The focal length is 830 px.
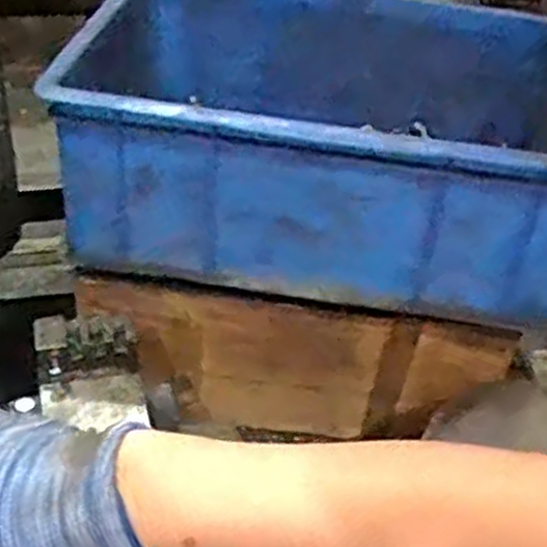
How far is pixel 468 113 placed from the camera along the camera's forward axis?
786 millimetres

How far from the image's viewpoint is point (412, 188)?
0.564 m

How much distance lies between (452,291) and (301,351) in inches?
5.59

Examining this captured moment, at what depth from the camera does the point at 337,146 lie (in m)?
0.545

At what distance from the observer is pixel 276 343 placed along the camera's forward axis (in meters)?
0.681

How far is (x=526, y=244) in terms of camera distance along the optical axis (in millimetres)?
576

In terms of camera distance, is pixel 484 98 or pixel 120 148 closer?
pixel 120 148

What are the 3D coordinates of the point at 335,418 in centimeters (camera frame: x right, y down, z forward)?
(5.5, 12.8, 72.4)

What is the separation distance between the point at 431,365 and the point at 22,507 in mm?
417

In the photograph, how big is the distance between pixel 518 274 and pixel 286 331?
0.188m

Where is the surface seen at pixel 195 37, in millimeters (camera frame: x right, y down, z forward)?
(-74, -225, 816)

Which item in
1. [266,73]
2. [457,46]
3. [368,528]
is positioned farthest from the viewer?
[266,73]

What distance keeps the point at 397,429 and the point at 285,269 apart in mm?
195

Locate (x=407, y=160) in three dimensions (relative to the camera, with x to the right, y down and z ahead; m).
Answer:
(0.089, -0.075, 0.552)

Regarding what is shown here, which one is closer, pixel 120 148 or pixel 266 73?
pixel 120 148

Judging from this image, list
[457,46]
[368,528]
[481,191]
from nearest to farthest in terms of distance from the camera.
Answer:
1. [368,528]
2. [481,191]
3. [457,46]

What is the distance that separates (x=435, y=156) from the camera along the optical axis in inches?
21.54

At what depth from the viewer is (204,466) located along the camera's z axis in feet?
1.054

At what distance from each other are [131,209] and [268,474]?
12.99 inches

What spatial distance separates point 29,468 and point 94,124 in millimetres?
292

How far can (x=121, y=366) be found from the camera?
1.943 ft

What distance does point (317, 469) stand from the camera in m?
0.313
